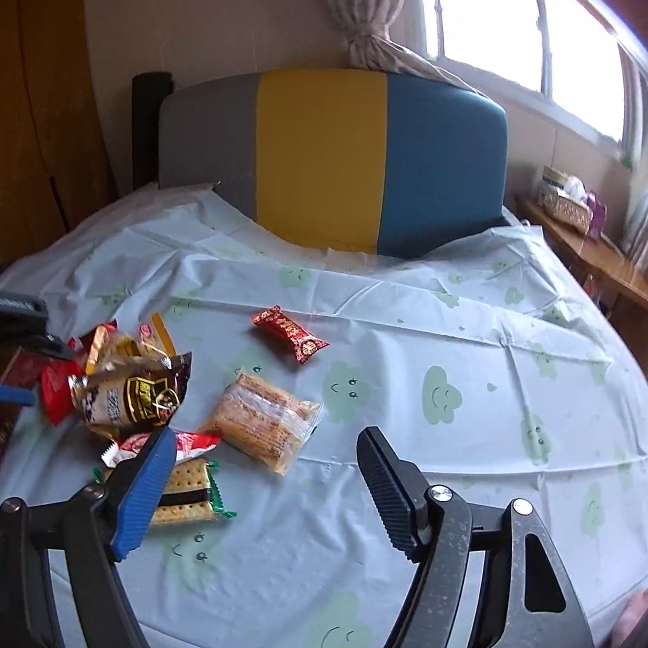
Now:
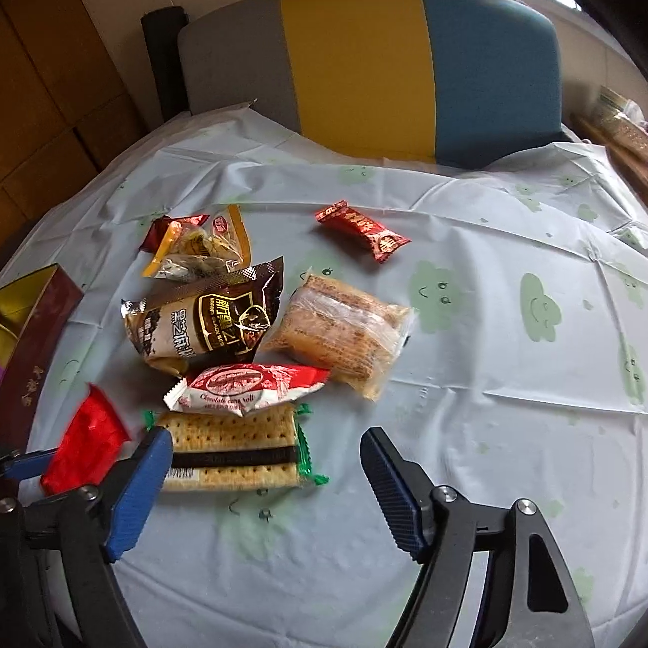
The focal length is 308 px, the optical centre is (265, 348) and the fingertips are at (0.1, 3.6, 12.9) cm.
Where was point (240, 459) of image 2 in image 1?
[169, 500]
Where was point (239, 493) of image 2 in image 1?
[175, 533]
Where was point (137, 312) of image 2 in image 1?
[81, 386]
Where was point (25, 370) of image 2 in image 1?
out of view
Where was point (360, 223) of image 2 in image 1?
[288, 328]
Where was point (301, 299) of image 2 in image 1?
[232, 393]
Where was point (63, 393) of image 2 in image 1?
[28, 448]
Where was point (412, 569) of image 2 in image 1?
[320, 601]
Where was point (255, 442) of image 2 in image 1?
[179, 488]
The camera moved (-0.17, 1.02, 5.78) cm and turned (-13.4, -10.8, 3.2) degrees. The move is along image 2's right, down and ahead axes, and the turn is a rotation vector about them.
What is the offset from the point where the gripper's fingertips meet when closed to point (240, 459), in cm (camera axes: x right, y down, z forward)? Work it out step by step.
Same point in image 1: (169, 500)
Lens distortion: too large to triangulate
Depth ≈ 16.1 cm
Right of the camera ≈ -1.4 cm
Down from the camera ≈ 6.1 cm
Offset = (right, down, depth) − fingertips = (-1.4, 6.1, 16.1) − (0.1, 3.6, 12.9) = (-1.5, 2.5, 3.2) cm
Between the fingers? no
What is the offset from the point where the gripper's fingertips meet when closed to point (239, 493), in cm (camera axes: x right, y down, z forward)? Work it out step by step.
Same point in image 1: (175, 533)
Lens distortion: too large to triangulate
Depth ≈ 16.5 cm
Right of the camera ≈ -1.5 cm
Down from the camera ≈ 8.5 cm
Offset = (right, down, depth) − fingertips = (-1.5, 8.5, 16.5) − (0.1, 3.6, 12.9) = (-1.6, 4.9, 3.6) cm
Between the fingers? no
